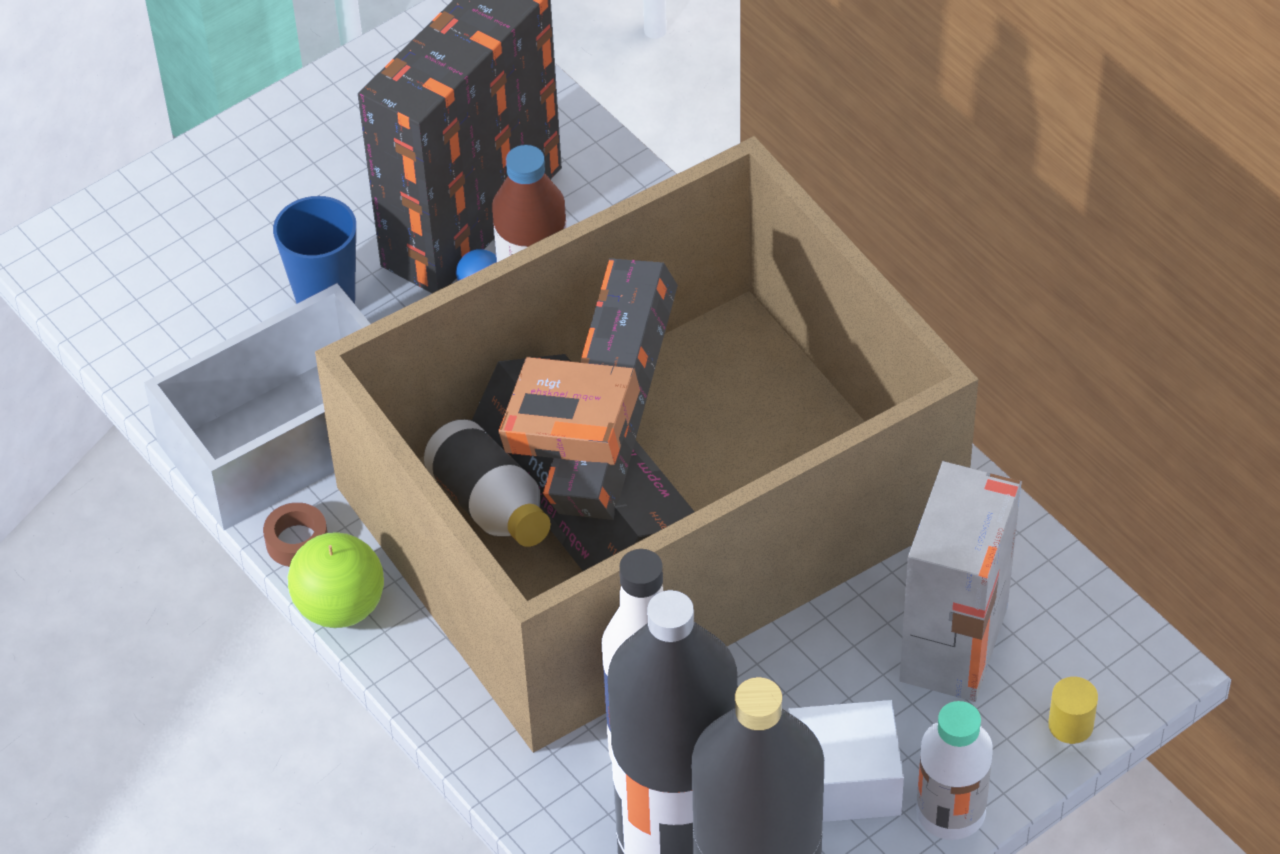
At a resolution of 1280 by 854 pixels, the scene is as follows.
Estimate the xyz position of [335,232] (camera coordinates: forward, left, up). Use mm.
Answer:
(2672, 251, 160)

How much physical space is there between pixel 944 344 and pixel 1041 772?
0.328 metres

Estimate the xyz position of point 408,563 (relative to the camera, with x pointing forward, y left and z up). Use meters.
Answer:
(2.496, 0.178, -0.105)

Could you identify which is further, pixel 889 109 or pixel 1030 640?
pixel 889 109

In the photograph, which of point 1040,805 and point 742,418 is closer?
point 1040,805

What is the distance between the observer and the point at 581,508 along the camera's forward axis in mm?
2446

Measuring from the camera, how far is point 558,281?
254.2 cm

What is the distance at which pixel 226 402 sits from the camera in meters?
2.623

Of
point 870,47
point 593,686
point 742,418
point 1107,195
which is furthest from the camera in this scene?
point 870,47

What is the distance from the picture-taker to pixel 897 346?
2.487 meters

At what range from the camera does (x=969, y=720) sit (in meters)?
2.290

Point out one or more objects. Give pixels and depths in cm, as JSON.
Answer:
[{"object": "box", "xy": [959, 580], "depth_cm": 233.2}, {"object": "bin", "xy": [253, 409], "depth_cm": 263.4}]

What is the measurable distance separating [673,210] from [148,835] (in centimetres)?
113.5

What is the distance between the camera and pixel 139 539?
11.824ft

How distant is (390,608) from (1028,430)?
0.936 m

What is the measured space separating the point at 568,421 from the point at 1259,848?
1.180m

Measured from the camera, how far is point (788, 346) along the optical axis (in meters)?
2.661

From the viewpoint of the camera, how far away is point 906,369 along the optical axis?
2492 mm
